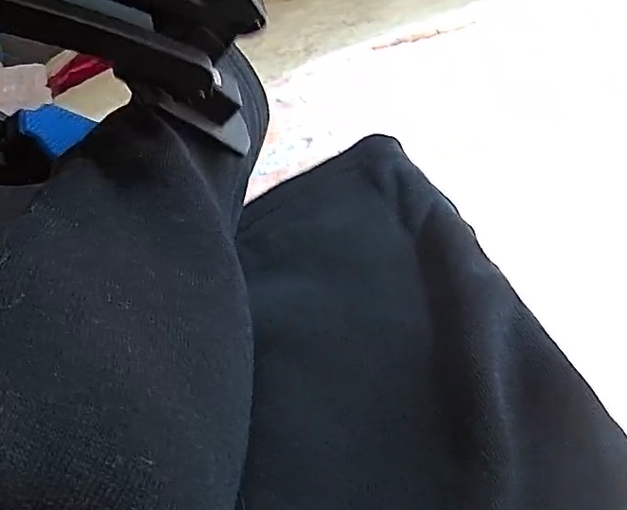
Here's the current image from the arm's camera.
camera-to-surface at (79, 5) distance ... 9.7 centimetres.
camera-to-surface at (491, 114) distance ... 35.9 centimetres.
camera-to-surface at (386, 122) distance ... 40.2 centimetres.
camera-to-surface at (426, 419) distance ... 14.9 centimetres.
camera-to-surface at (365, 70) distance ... 53.1 centimetres.
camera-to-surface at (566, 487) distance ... 12.0 centimetres.
